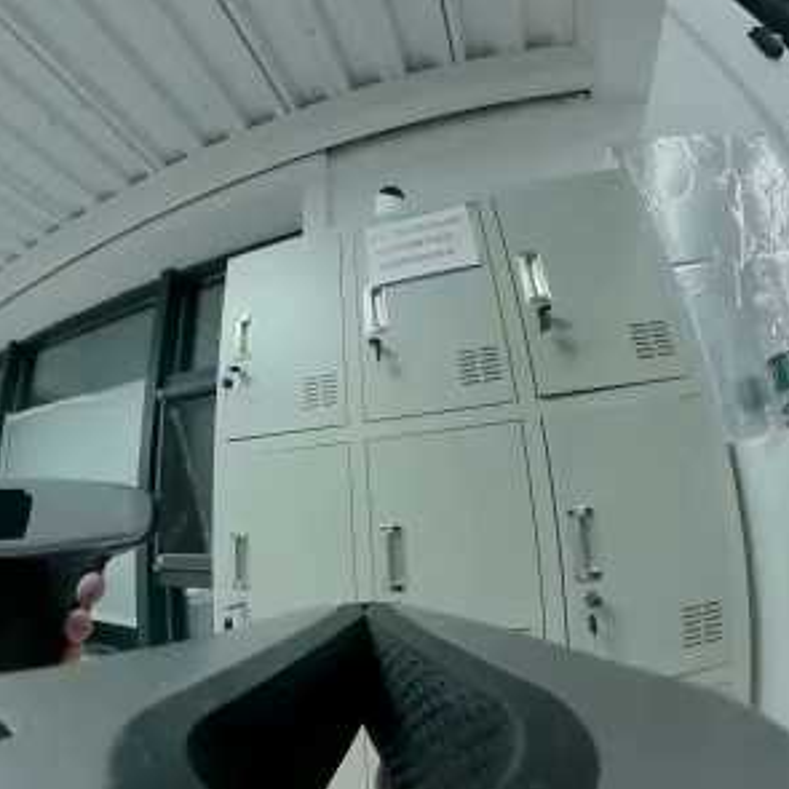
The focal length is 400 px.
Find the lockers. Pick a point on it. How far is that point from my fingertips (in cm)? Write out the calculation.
Where the fingertips would meet: pixel (350, 604), depth ~ 10.7 cm
Lockers: pixel (461, 464), depth ~ 63.1 cm
Ahead = object depth - fingertip depth = 63.1 - 10.7 = 52.4 cm
Right of the fingertips ~ 14.3 cm
Down from the fingertips ~ 2.6 cm
Total distance = sqrt(ahead**2 + right**2 + down**2) = sqrt(52.4**2 + 14.3**2 + 2.6**2) = 54.4 cm
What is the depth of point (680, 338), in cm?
56.7
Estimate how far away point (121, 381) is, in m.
2.100
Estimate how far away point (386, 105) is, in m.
1.326
